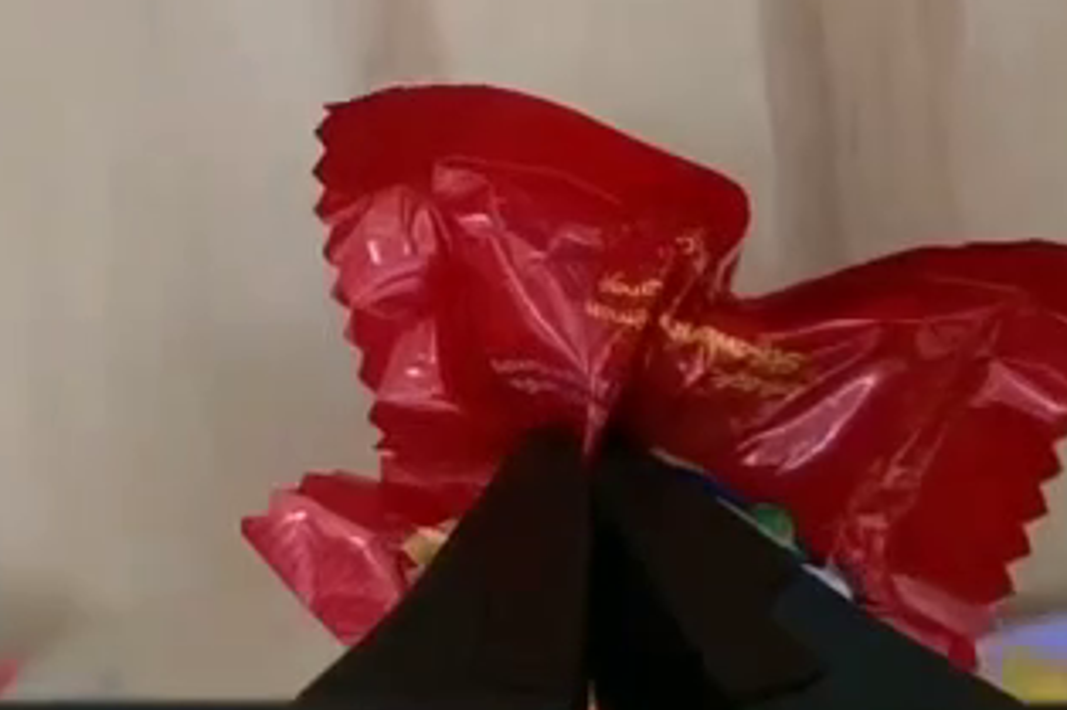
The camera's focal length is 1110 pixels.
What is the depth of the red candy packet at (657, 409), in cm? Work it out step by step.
Real span ≈ 6.4 cm
Endpoints: (361, 353), (1042, 483)
Span in the image = √((1042 − 361)² + (483 − 353)²) = 693 px
Distance = focal length × real span / span in the image = 1110 × 6.4 / 693 = 10.3 cm
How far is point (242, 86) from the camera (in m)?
0.134
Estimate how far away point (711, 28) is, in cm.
12.8
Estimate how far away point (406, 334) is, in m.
0.104
